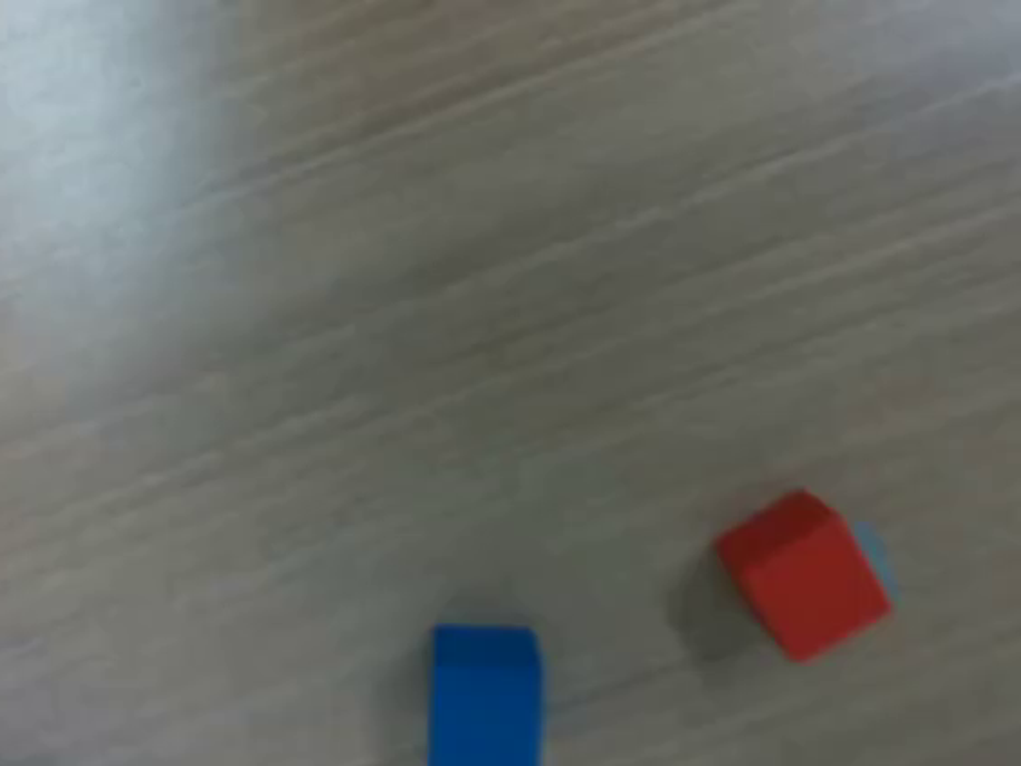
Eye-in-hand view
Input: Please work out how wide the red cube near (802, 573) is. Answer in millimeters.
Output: About 28 mm
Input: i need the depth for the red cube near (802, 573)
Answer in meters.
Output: About 0.244 m
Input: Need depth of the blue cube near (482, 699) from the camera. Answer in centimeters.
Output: About 24.6 cm
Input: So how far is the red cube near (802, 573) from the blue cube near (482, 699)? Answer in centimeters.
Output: About 7.6 cm
